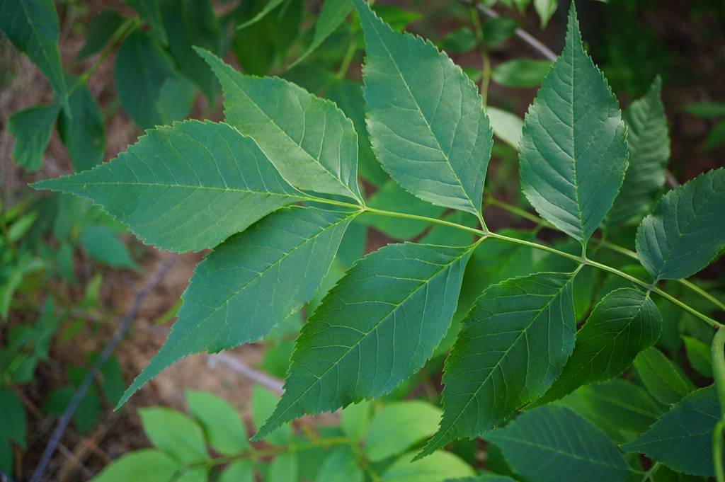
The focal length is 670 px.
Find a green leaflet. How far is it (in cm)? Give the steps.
Position in the image: (185, 185)
Endpoints: (32, 185), (302, 194)
Size in pixels = √((302 - 32)² + (194 - 185)²) = 270 px
True size ≈ 8.8 cm
Depth = focal length × true size / size in pixels = 670 × 8.8 / 270 = 21.8 cm
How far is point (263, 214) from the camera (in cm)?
21.9
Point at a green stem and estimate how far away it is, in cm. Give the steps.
Position in the image: (525, 243)
Endpoints: (308, 197), (720, 325)
Size in pixels = √((720 - 308)² + (325 - 197)²) = 431 px
True size ≈ 14.8 cm
Depth = focal length × true size / size in pixels = 670 × 14.8 / 431 = 23.0 cm
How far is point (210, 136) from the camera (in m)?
0.220
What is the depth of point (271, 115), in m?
0.231
